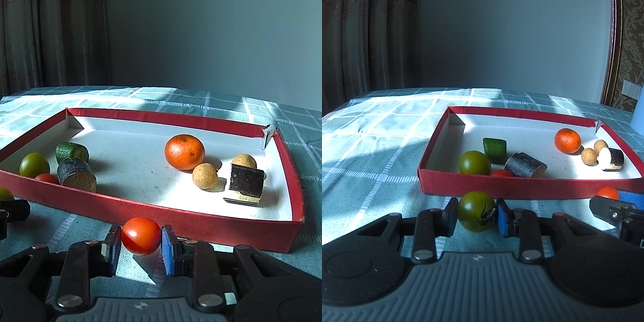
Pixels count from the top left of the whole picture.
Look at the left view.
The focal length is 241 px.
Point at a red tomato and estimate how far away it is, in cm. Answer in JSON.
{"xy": [141, 235], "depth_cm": 13.2}
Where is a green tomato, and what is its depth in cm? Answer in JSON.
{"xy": [34, 165], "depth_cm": 23.3}
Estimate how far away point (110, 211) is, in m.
0.186
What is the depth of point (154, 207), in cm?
16.9
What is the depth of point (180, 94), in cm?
55.5
